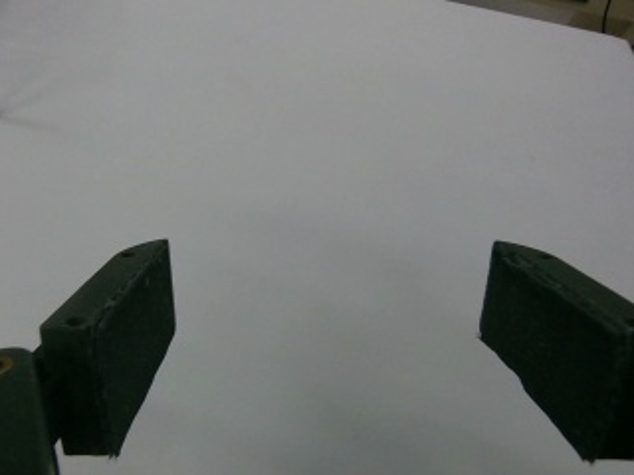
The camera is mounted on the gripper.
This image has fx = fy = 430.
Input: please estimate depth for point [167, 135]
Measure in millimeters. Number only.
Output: 217
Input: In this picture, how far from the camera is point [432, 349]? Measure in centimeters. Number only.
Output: 15.8
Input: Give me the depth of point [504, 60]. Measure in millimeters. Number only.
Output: 318
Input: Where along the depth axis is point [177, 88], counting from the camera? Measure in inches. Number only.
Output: 9.7
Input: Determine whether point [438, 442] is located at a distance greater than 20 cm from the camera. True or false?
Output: False.
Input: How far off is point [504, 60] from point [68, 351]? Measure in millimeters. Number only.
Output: 342
